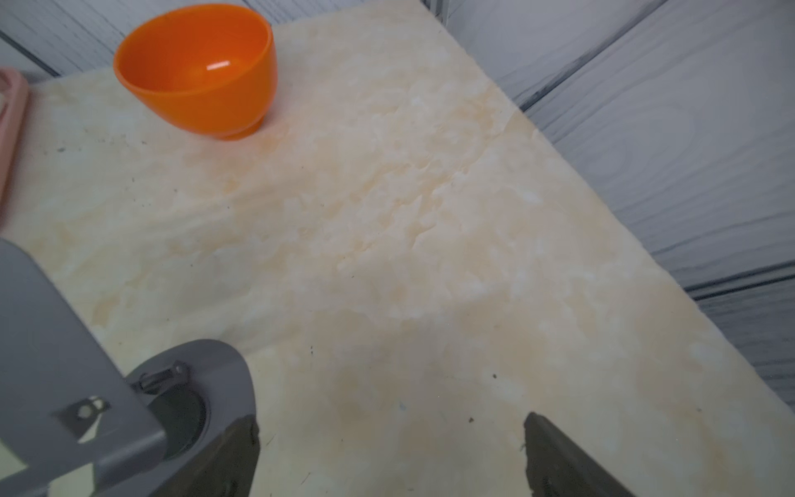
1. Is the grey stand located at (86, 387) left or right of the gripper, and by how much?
Estimate: 87 millimeters to the left.
